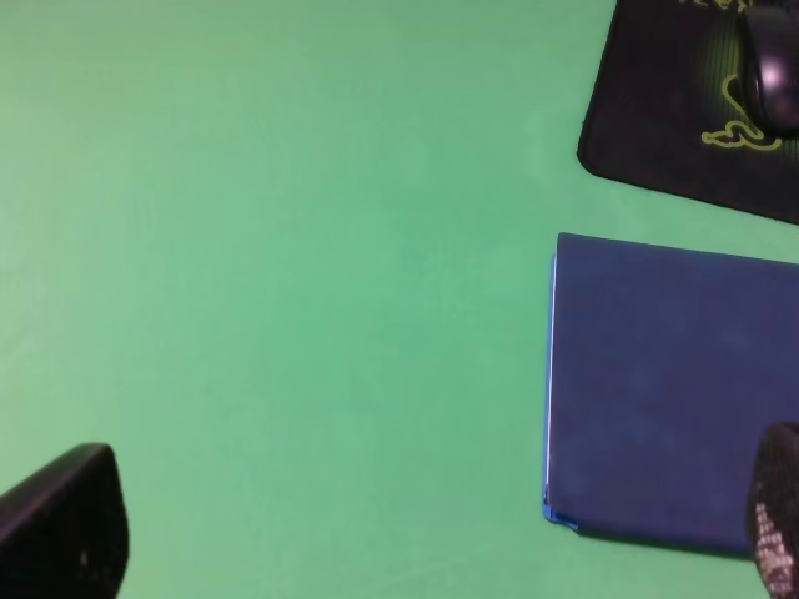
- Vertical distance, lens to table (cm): 35.4
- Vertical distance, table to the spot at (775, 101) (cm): 1.9
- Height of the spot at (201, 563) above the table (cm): 0.0
